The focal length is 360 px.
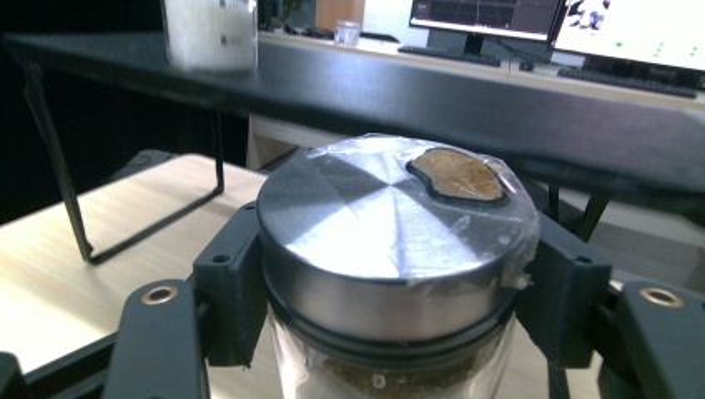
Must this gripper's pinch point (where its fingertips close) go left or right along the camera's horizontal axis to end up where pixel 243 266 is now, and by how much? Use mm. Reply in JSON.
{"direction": "left", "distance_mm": 32}

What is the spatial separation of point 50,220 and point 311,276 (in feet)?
2.05

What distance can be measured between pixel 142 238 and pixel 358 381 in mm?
516

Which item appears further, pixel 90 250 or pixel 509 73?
pixel 509 73

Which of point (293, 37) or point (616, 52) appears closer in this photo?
point (616, 52)

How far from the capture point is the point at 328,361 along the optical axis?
0.07m

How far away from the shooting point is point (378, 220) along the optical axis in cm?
7.2

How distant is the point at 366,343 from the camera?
6.7cm

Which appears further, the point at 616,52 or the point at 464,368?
the point at 616,52

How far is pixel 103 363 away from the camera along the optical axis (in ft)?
0.21

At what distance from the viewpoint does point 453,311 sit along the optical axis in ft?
0.21

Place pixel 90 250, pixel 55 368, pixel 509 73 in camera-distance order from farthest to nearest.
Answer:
1. pixel 509 73
2. pixel 90 250
3. pixel 55 368

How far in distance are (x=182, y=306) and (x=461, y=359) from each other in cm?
5.4

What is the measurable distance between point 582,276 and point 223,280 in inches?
2.82

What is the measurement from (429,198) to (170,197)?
0.60 m

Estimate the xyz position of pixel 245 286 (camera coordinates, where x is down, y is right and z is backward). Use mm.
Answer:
(19, -22, -77)

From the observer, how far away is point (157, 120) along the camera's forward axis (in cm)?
140.3

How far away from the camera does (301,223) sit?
7.4 cm

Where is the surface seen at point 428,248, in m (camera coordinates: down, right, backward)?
(0.009, 0.014, -0.066)

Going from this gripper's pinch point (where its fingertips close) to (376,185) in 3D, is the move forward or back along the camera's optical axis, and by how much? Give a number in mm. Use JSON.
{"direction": "back", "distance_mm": 29}

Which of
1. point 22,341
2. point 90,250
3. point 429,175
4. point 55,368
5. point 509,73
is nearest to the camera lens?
point 55,368

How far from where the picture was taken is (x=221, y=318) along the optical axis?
7.6 cm

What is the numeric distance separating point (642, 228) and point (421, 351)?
164.6cm

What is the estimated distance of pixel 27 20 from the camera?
1.04 meters

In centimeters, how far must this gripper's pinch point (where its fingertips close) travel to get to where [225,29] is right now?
19.2

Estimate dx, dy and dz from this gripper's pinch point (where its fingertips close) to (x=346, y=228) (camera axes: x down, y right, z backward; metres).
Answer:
(-0.001, -0.010, 0.041)

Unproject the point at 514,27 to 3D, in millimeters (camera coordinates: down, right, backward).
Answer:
(-744, 706, -1556)
